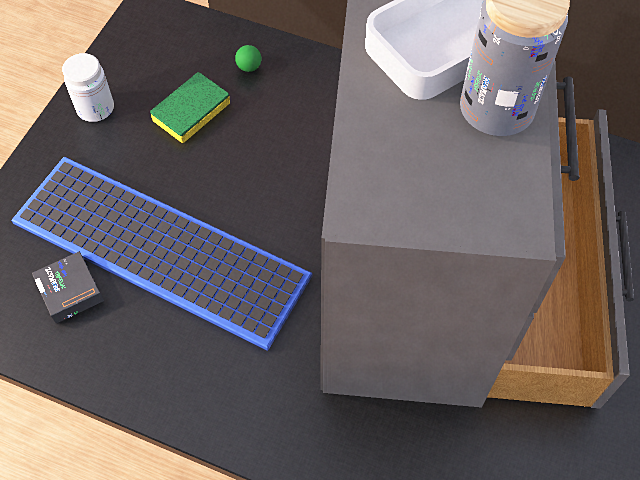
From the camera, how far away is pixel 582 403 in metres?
1.119

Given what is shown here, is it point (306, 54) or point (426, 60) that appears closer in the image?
point (426, 60)

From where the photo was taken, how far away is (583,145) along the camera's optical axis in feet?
4.091

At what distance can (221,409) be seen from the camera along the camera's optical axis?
113.1 centimetres

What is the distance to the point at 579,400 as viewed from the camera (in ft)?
3.644

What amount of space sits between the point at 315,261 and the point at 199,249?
16.9cm

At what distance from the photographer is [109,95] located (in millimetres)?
1346

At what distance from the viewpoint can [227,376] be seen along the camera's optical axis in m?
1.154

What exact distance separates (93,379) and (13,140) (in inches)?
54.07

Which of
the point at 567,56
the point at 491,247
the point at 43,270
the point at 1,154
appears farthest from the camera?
the point at 1,154

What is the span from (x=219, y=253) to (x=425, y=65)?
469 mm

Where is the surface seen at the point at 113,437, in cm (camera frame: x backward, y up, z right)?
(-192.3, -44.4, -46.5)

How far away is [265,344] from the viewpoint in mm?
1162

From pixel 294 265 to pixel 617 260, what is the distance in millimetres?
437

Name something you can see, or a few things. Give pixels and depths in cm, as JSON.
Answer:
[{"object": "ball", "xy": [248, 58], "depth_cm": 138.4}, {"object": "tray", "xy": [423, 43], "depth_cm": 90.4}]

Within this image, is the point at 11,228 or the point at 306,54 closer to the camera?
the point at 11,228

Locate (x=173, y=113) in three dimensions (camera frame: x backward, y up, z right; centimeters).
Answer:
(-134.5, 19.9, -23.1)

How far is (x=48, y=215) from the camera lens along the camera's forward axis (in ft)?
4.144
